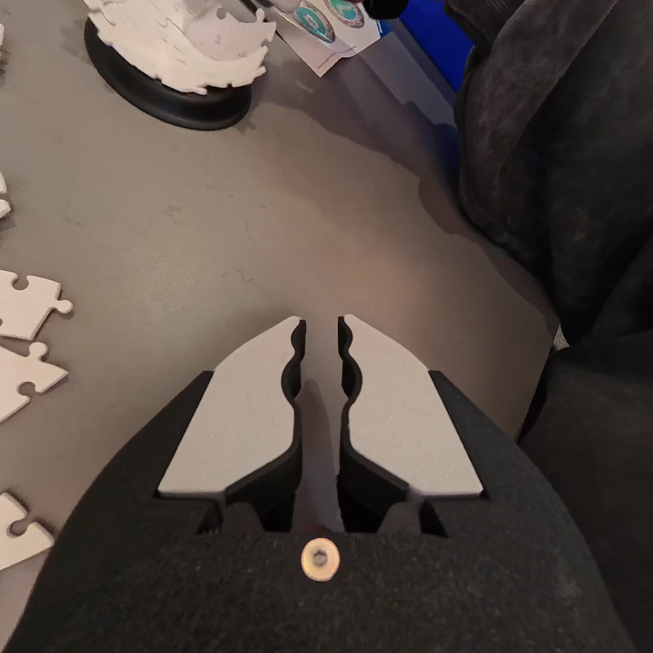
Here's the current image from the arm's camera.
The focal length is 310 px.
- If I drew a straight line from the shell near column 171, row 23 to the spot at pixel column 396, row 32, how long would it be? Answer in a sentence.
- It's about 25.1 cm.
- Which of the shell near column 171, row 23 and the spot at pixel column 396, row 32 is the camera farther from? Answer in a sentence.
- I'd go with the spot at pixel column 396, row 32.
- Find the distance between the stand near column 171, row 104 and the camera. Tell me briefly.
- Roughly 18.5 cm from the viewpoint.
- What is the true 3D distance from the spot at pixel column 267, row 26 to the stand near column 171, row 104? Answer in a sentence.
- The distance is about 8.1 cm.
